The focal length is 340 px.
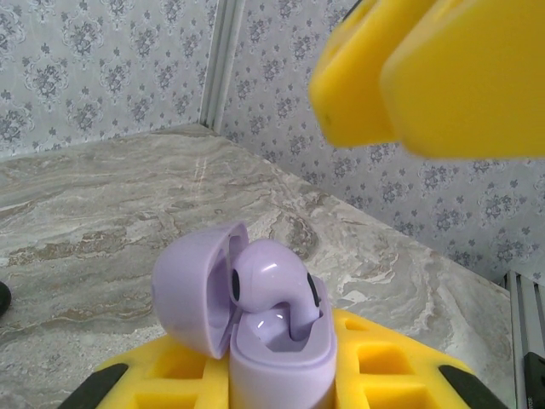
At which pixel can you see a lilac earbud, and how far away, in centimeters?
(272, 281), 6.8 centimeters

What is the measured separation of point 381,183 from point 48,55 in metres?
0.62

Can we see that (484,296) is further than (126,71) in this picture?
No

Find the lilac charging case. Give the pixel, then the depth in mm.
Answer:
(281,366), 55 mm

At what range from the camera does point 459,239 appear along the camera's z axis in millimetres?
641

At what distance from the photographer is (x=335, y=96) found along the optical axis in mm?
70

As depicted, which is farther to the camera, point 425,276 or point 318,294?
point 425,276

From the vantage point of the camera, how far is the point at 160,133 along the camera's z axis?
69.1 cm

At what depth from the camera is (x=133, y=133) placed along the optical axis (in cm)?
69.1

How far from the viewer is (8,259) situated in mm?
342

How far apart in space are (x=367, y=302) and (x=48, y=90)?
57.1 centimetres

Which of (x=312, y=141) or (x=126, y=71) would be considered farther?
(x=312, y=141)

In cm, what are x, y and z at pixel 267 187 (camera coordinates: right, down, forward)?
(-1.6, -3.2, 62.2)

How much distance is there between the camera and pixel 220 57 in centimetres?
77.3

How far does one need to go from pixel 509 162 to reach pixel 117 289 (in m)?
0.62

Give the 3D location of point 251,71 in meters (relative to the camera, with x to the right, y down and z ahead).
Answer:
(-0.058, -0.307, 0.765)

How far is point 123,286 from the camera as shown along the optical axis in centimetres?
35.3

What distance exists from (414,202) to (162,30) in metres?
0.59

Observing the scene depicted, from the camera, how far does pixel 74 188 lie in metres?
0.47
